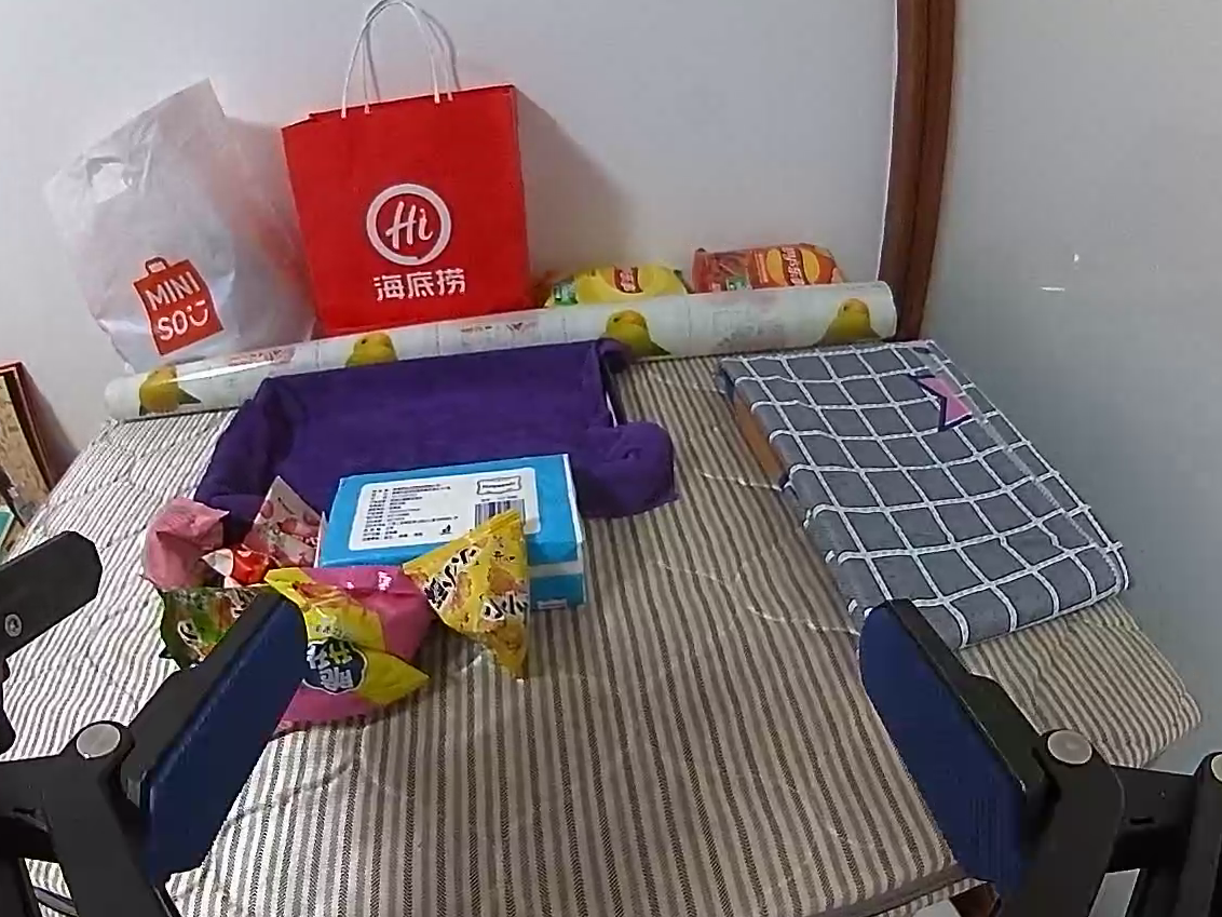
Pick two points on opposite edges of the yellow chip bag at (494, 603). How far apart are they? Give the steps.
Real size ≈ 7.4 cm
Edges: (460, 538), (524, 661)
Apparent size = √((524 − 460)² + (661 − 538)²) = 139 px
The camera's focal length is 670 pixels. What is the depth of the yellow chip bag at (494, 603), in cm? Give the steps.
Distance from the camera = focal length × real size / apparent size = 670 × 7.4 / 139 = 35.7 cm
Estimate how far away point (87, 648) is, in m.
0.352
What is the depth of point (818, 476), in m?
0.433
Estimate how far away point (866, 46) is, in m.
0.652
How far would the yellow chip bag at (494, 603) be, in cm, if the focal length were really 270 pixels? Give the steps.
Distance from the camera = focal length × real size / apparent size = 270 × 7.4 / 139 = 14.4 cm
